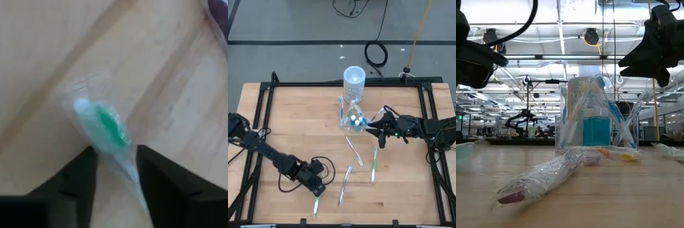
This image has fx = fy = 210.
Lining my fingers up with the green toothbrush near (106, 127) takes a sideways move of 0.2 in to the left.
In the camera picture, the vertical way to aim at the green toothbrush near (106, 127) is up.
